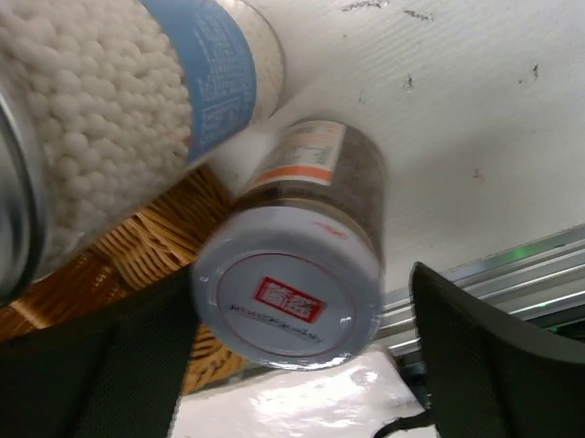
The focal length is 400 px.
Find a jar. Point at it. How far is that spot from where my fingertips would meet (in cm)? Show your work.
Where the fingertips would meet: at (308, 271), depth ≈ 14.9 cm
Jar: at (288, 277), depth ≈ 11.5 cm
Ahead = object depth - fingertip depth = 11.5 - 14.9 = -3.4 cm
Right of the fingertips ≈ -0.4 cm
Down from the fingertips ≈ -0.2 cm
Distance = √(ahead² + right² + down²) = √((-3.4)² + (-0.4)² + (-0.2)²) = 3.4 cm
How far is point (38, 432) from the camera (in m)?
0.066
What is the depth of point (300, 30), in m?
0.167
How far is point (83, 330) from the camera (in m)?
0.084
